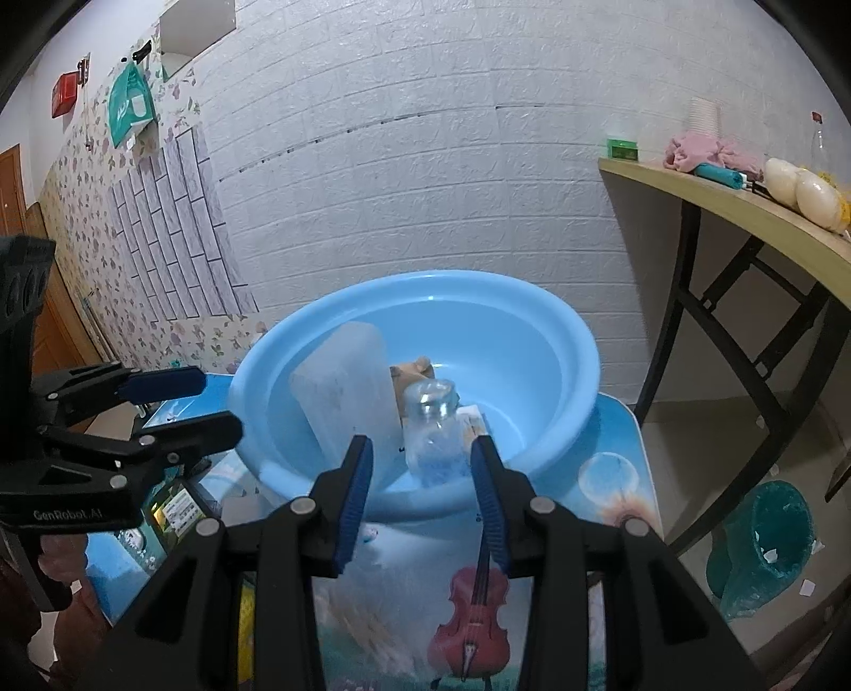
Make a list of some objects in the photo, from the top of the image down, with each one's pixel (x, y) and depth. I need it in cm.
green box: [617, 149]; 42.5 cm
blue plastic basin: [511, 348]; 27.5 cm
brown object: [402, 375]; 25.8 cm
translucent plastic container: [344, 389]; 17.4 cm

